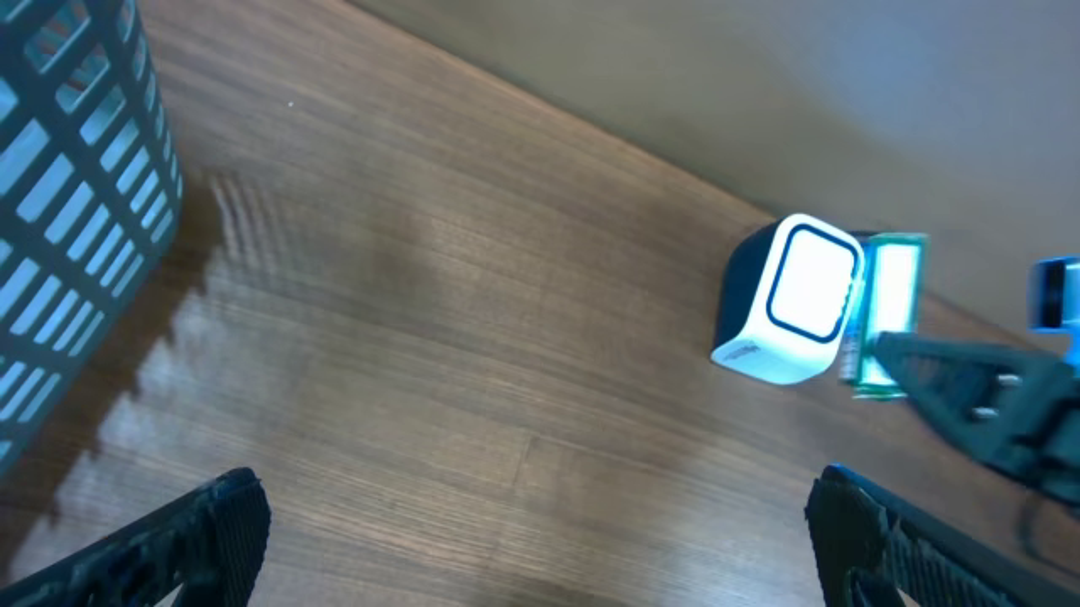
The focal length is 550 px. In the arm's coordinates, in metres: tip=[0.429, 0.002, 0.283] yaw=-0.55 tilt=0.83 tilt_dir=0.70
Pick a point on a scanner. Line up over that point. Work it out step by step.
Scanner: at (793, 302)
Spot straight below the gripper: (394, 488)
Offset right in the picture ~ 0.286 m
Offset up in the picture ~ 0.139 m
Picture right, in the arm's axes = (cos(yaw), sin(yaw)) = (cos(-0.55), sin(-0.55)) = (0.853, -0.523)
Picture up, in the arm's axes = (-sin(yaw), cos(yaw)) = (0.523, 0.853)
Move = offset right * picture right + offset up * picture up = 0.286 * (0.853, -0.523) + 0.139 * (0.523, 0.853) = (0.317, -0.031) m
Goal = tip + move = (0.429, 0.002) + (0.317, -0.031) = (0.746, -0.029) m
Distance to move = sqrt(0.317**2 + (-0.031)**2) = 0.319 m
Lined up already (within 0.02 m)? 0.319 >= 0.02, so no
